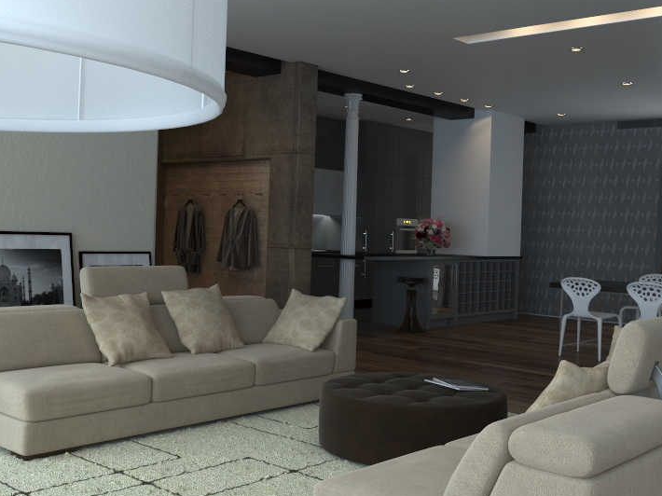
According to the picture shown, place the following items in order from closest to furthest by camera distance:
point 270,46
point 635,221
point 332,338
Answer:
point 332,338 → point 270,46 → point 635,221

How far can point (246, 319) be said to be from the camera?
6017mm

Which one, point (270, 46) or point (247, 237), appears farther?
point (247, 237)

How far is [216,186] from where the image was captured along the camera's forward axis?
9686mm

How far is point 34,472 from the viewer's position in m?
4.02

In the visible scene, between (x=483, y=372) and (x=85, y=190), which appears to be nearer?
(x=85, y=190)

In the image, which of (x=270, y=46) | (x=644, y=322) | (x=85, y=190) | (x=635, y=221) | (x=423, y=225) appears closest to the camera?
(x=644, y=322)

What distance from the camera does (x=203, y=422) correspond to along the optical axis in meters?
5.15

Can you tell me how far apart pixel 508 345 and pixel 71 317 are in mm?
5630

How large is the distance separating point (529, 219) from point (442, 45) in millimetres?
6050

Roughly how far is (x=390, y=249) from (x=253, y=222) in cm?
481

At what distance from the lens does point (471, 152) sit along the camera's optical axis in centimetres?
1175

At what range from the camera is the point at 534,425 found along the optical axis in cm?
236

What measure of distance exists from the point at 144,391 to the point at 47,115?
3.69 meters

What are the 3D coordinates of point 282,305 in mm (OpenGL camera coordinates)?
(-519, -606, -8800)

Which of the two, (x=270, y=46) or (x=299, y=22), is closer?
(x=299, y=22)

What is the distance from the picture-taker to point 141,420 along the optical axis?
468cm

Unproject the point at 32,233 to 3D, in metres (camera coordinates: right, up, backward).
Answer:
(-2.33, 0.11, -6.48)

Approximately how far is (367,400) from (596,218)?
9023 mm

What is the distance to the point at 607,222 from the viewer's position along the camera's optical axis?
12.3 meters

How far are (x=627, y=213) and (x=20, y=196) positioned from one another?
8.82 metres

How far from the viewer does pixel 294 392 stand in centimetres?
560

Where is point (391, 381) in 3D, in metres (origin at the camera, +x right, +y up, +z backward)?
(0.35, -0.78, -4.86)
